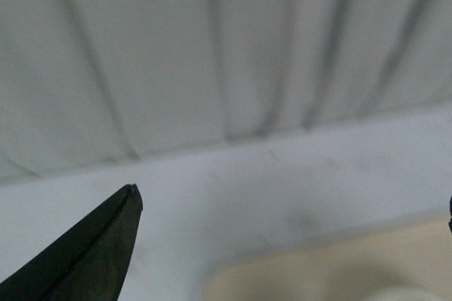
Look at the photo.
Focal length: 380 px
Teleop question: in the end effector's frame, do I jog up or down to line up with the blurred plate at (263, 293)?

It's down.

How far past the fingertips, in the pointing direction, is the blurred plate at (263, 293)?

13.3 cm or so.

